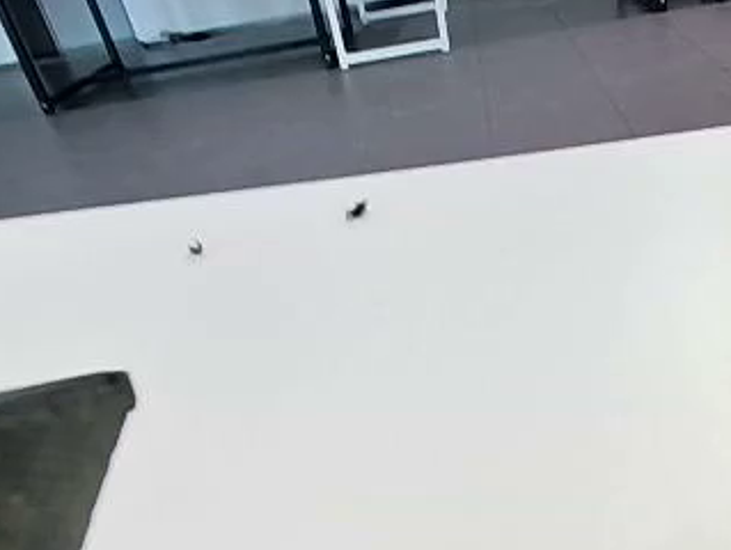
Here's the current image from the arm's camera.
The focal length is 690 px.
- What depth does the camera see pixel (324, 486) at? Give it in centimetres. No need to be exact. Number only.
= 25
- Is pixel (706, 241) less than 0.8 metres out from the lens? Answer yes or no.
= yes
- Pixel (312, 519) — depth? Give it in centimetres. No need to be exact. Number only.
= 24
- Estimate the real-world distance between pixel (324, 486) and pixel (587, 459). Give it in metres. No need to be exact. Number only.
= 0.10
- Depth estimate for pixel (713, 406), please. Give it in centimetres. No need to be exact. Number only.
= 24
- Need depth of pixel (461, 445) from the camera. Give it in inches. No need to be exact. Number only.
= 10
